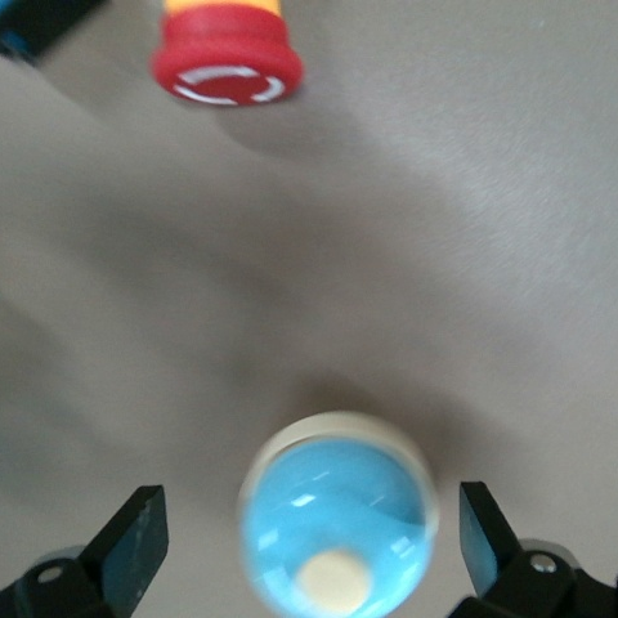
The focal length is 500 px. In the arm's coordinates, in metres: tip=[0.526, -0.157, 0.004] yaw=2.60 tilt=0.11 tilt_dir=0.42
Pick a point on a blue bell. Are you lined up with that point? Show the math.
Blue bell: at (336, 523)
Spot straight below the gripper: (312, 492)
Error right in the image: about 0.010 m
Error up in the image: about 0.008 m (as if seen from straight overhead; perspective puts the point's pixel below the landing spot)
Image right, in the arm's axes = (cos(yaw), sin(yaw)) = (cos(2.60), sin(2.60)) = (-0.857, 0.516)
Image up, in the arm's axes = (-sin(yaw), cos(yaw)) = (-0.516, -0.857)
Move = error right * image right + error up * image up = 0.010 * (-0.857, 0.516) + 0.008 * (-0.516, -0.857) = (-0.013, -0.002) m
Goal = tip + move = (0.526, -0.157) + (-0.013, -0.002) = (0.513, -0.159) m
Length of the move = sqrt((-0.013)^2 + (-0.002)^2) = 0.013 m
Lined up (within 0.02 m)? 0.013 < 0.02, so yes
